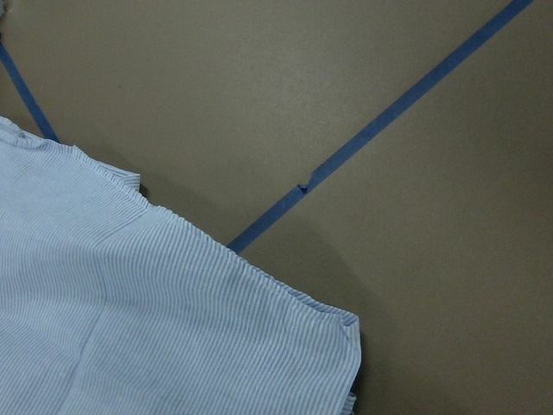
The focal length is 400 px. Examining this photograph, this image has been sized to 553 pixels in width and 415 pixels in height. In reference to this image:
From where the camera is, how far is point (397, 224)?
0.242 meters

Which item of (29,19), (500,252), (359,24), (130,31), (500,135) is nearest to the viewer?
(500,252)

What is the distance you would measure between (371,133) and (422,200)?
57 mm

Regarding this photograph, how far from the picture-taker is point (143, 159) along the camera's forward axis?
1.024 feet

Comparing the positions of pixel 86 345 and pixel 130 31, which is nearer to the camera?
pixel 86 345

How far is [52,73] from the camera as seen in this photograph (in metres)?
0.373

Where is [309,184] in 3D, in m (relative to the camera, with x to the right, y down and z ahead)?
(0.021, -0.014, 0.265)

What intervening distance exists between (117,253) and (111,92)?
16.8 centimetres

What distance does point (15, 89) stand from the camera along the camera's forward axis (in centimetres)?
38.0

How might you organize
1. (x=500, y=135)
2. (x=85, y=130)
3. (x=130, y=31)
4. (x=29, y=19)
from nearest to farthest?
(x=500, y=135), (x=85, y=130), (x=130, y=31), (x=29, y=19)

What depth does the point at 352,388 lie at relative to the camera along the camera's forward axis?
0.219 meters

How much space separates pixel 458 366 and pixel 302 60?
22.7cm

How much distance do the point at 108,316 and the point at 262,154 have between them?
0.495 ft

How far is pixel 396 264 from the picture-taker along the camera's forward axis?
0.234m

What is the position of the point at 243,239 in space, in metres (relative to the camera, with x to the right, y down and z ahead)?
(-0.023, 0.022, 0.263)

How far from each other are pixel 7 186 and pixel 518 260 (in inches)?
14.28

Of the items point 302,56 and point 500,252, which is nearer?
point 500,252

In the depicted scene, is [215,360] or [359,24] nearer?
[215,360]

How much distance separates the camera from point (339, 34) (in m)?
0.301

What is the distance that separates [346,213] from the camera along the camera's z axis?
0.827 ft

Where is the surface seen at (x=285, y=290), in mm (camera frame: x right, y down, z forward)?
(5, 48, 228)

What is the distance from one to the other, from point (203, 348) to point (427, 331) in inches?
5.04

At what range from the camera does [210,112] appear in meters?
0.309
